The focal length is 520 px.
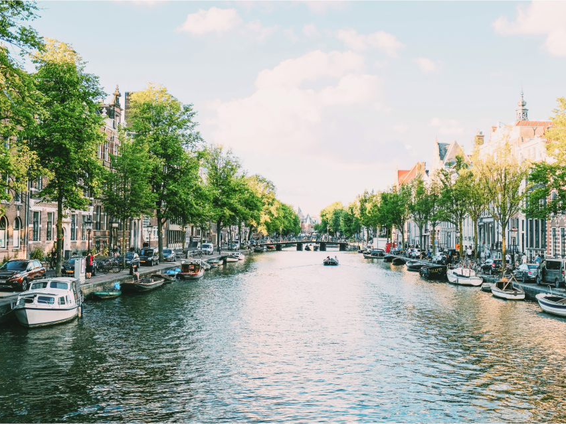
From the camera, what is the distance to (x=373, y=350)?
2479cm

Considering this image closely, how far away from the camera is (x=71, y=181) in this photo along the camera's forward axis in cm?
3684

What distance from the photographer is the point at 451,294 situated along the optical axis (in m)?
47.5

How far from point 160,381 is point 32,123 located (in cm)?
1482

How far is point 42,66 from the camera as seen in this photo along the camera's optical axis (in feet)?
122

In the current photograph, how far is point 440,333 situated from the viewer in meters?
28.6

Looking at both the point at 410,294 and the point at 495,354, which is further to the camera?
the point at 410,294

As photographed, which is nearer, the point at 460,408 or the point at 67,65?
the point at 460,408

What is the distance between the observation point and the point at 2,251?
48750 mm

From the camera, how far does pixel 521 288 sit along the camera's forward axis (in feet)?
144

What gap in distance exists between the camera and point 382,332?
95.2ft

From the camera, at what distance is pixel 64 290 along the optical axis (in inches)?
1140

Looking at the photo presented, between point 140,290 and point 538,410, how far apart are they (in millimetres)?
33553

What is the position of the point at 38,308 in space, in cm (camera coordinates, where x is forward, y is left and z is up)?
(2716, 1253, -495)

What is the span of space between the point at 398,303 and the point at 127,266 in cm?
3095

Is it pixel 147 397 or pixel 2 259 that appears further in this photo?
pixel 2 259

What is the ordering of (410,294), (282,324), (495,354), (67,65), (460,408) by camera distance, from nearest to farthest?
(460,408) → (495,354) → (282,324) → (67,65) → (410,294)

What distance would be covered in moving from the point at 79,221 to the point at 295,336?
47.7 meters

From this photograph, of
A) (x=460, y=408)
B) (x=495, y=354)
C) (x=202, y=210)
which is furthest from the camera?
(x=202, y=210)

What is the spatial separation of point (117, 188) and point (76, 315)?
25.7 meters

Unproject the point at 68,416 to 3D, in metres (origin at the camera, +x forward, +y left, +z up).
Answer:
(15.73, 6.38, -6.10)

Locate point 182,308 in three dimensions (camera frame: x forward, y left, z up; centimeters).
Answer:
(3701, 710, -681)

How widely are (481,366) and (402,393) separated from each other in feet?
16.8
